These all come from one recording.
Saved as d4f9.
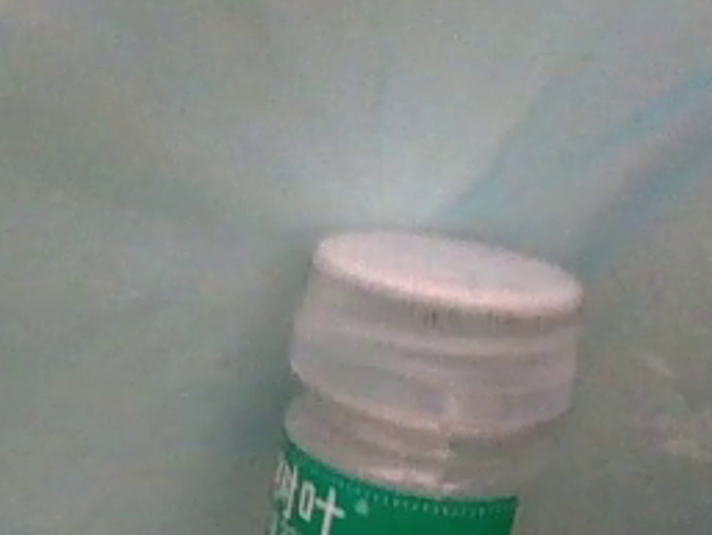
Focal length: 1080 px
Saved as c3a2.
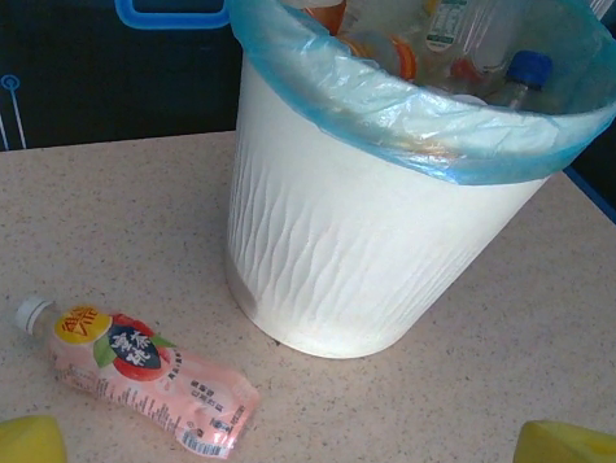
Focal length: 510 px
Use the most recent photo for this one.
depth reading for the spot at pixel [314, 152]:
309 mm
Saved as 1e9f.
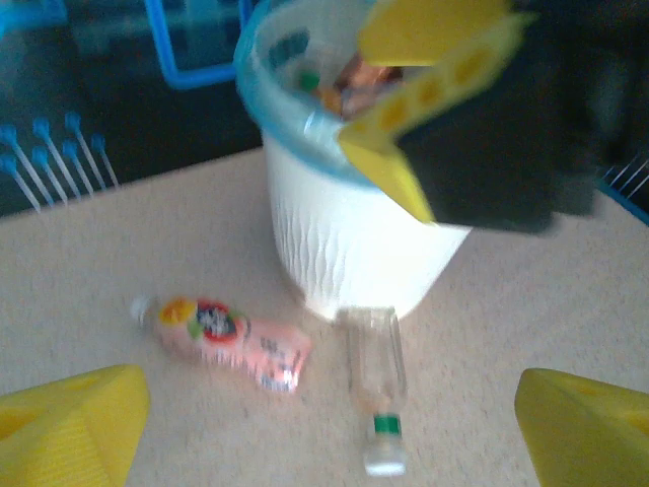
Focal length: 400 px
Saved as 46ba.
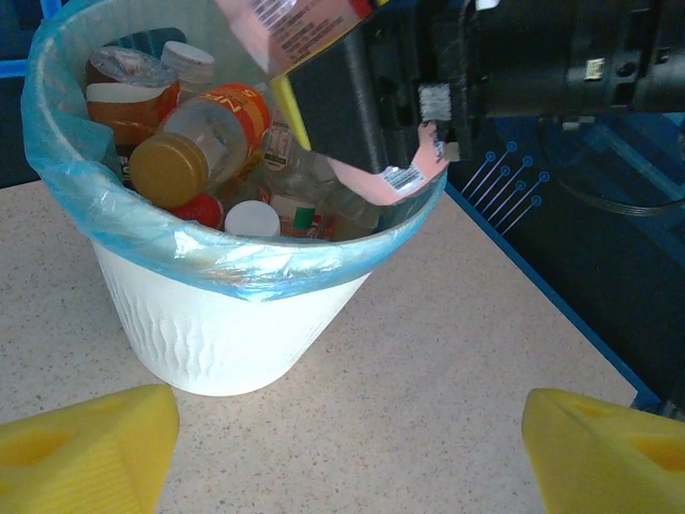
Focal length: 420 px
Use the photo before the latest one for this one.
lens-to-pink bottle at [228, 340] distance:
416 mm
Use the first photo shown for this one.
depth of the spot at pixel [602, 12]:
126 mm
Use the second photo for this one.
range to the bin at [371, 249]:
347 mm
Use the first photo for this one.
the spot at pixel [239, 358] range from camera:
145 mm
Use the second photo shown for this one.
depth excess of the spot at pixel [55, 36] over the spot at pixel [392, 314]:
76 mm
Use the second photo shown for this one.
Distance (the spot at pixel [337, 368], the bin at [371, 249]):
182 mm
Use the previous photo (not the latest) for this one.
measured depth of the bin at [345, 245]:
353 mm
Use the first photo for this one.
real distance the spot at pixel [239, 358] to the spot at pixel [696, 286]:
61 mm
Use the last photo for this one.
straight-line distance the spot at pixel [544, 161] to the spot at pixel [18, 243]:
732 mm
